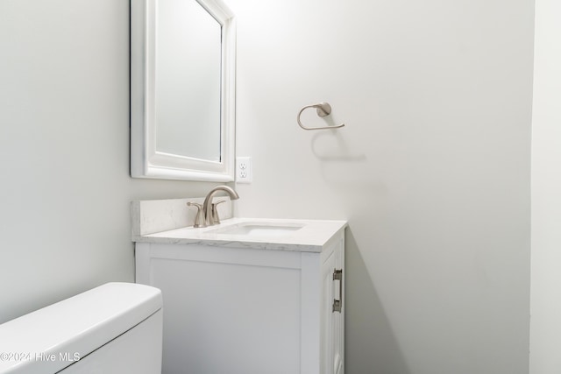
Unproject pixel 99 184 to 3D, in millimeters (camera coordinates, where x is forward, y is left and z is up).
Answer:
(805, 488, 7)

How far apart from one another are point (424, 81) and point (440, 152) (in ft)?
1.03

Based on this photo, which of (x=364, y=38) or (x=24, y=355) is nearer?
(x=24, y=355)

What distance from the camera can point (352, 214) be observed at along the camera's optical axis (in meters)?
1.36

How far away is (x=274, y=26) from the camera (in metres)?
1.46

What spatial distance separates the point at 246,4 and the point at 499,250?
1608mm

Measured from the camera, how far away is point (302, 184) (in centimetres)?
142

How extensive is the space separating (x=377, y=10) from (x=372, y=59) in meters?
0.22

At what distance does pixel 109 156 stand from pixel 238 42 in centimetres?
98

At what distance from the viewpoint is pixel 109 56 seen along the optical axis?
836mm

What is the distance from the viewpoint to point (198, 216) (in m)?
1.15

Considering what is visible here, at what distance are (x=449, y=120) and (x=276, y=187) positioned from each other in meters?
0.81

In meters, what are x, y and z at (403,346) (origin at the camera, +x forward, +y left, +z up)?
(1.29, -0.53, -0.69)

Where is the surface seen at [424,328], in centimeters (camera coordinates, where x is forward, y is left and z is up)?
(127, -61, -60)

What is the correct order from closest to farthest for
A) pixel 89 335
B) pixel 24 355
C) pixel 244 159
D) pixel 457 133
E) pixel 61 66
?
pixel 24 355 < pixel 89 335 < pixel 61 66 < pixel 457 133 < pixel 244 159

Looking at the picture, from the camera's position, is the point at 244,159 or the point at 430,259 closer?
the point at 430,259

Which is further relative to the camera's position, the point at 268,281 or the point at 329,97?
the point at 329,97

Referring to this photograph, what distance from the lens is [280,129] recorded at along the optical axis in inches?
57.4

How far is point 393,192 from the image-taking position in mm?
1314

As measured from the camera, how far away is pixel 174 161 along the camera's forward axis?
3.54 ft

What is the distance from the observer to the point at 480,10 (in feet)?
4.01

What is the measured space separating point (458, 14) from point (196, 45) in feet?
3.62

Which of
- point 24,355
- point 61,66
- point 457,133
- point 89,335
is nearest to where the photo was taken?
point 24,355
